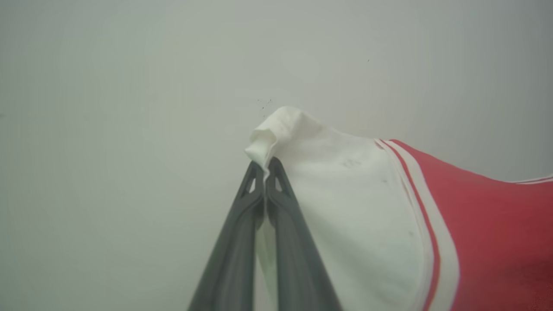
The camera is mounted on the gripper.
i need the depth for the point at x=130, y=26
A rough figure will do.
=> Approx. 388 millimeters
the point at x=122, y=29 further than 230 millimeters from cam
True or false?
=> True
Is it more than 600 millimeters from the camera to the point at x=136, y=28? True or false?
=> False
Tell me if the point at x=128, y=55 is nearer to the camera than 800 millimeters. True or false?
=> True
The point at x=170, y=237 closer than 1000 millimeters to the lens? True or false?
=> True
